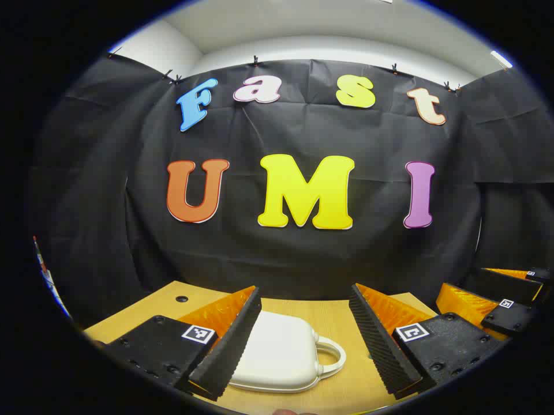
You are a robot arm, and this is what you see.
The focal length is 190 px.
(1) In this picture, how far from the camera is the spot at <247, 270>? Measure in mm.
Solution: 677 mm
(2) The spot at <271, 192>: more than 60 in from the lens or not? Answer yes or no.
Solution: No
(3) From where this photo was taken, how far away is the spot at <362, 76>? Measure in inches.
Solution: 25.6 in
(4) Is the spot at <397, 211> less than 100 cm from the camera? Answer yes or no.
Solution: Yes
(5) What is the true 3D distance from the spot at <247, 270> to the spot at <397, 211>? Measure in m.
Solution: 0.636 m
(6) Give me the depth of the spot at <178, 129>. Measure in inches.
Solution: 29.5 in
